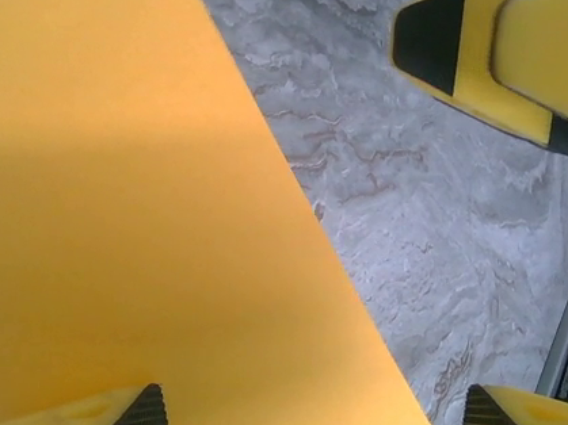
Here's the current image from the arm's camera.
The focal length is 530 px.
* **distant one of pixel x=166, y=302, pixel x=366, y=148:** pixel x=366, y=148
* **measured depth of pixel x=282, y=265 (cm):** 10
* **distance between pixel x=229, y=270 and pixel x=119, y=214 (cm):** 2
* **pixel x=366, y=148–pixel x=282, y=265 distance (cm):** 15
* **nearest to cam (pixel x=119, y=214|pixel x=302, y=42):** pixel x=119, y=214
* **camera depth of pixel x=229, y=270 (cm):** 10
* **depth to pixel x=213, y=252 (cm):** 10
